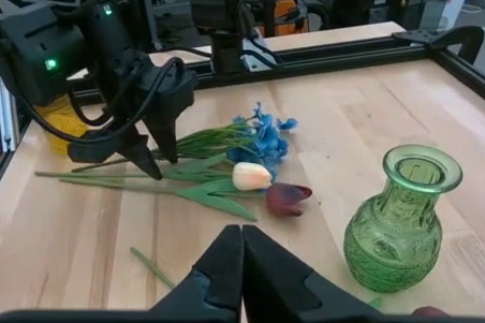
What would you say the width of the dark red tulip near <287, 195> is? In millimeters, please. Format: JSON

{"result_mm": 41}

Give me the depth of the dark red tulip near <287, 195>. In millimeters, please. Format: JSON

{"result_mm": 386}

